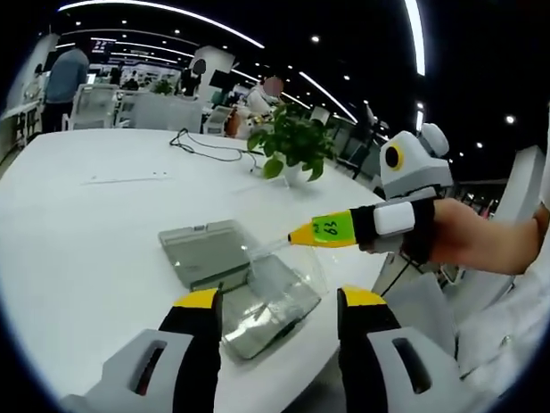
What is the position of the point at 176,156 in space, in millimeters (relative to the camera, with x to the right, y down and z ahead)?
(-372, -189, 627)

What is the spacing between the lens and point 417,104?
8.999 feet

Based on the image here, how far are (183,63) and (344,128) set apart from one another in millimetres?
5138

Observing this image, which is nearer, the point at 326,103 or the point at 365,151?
the point at 365,151

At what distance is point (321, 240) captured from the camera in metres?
0.131

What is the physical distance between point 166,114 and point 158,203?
857mm

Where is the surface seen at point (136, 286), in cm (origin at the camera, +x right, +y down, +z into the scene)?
(-19.5, 11.2, 19.4)

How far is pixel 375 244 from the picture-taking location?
0.133m

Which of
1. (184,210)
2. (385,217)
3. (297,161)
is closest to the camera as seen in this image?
(385,217)

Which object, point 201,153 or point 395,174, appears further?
point 201,153

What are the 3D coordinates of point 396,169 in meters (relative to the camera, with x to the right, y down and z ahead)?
(0.125, -0.039, 0.162)

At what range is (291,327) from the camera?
7.98 inches

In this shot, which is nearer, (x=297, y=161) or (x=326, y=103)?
(x=297, y=161)

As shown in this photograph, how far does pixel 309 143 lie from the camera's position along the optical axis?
642mm

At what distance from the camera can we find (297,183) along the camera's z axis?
2.861ft

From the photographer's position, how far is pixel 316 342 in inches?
8.96

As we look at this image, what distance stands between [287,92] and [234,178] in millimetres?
5221

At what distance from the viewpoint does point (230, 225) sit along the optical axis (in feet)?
1.202

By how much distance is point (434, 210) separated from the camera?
11.5 centimetres

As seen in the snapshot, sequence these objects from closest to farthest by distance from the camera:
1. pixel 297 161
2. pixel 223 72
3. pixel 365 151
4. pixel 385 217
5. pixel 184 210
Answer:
pixel 385 217
pixel 184 210
pixel 297 161
pixel 365 151
pixel 223 72

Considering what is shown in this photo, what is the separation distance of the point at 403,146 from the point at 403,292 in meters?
0.285

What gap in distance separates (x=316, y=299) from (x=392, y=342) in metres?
0.226

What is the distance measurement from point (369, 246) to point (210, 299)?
12.0 cm
